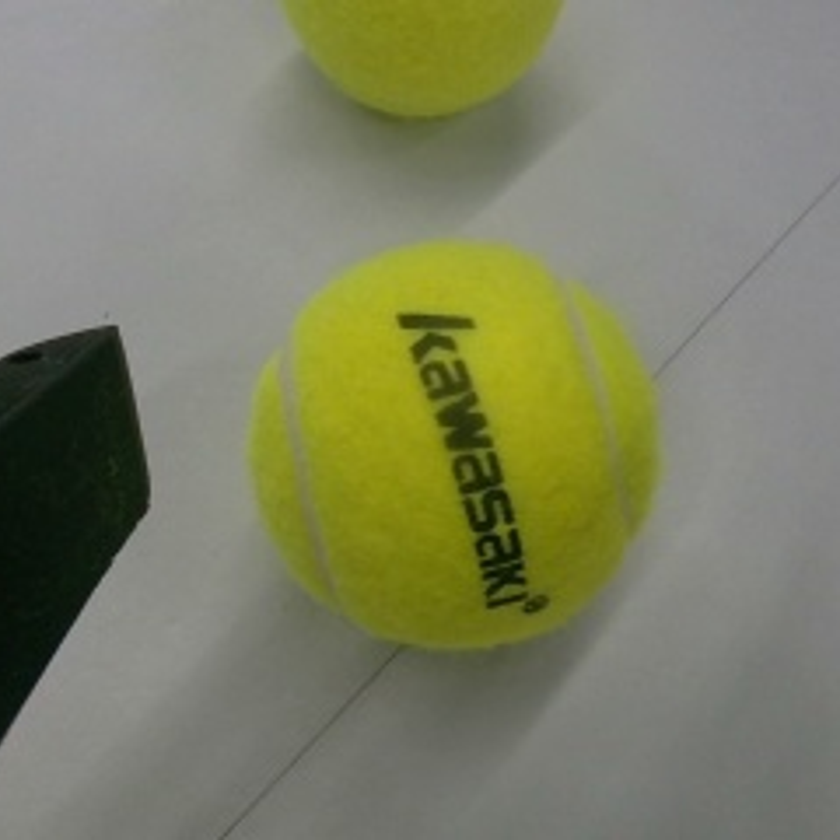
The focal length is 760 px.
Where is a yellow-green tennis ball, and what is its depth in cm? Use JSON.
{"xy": [456, 442], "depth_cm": 9.7}
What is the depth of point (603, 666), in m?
0.149
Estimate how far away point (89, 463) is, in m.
0.079
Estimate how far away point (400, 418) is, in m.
0.098
